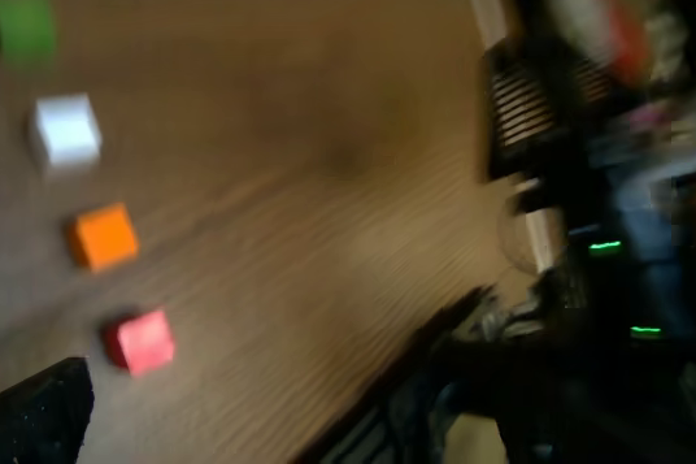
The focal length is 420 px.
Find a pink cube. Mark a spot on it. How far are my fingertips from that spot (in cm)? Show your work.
Where the fingertips would meet: at (289, 386), depth ~ 9.6 cm
Pink cube: at (143, 339), depth ~ 22.9 cm
Forward = object depth - fingertip depth = 22.9 - 9.6 = 13.3 cm
Right of the fingertips ~ -7.9 cm
Down from the fingertips ~ 2.4 cm
Total distance = sqrt(forward**2 + right**2 + down**2) = sqrt(13.3**2 + (-7.9)**2 + 2.4**2) = 15.7 cm
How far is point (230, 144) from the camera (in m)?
0.317
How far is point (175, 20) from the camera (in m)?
0.305
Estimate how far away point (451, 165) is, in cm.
53.3
